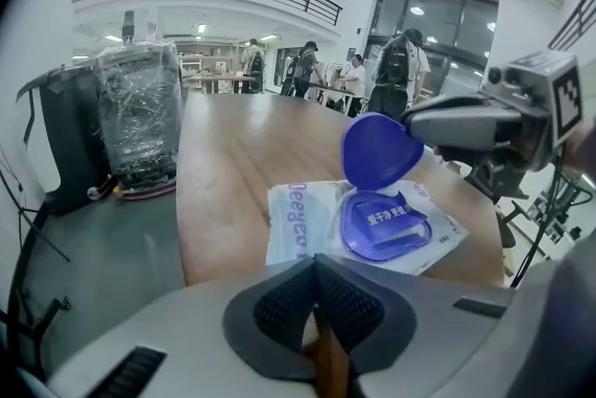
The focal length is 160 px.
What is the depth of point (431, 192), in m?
0.25
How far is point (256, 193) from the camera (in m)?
0.16
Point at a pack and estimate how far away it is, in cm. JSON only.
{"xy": [294, 225], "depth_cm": 12.3}
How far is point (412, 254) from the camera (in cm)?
12.3
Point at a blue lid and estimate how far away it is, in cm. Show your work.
Location: (381, 149)
Endpoints: (347, 179), (401, 124)
Size in the image = sqrt((401 - 347)^2 + (179 - 124)^2) = 77 px
Actual size ≈ 7.3 cm
Depth = focal length * actual size / size in the image = 160 * 7.3 / 77 = 15.2 cm
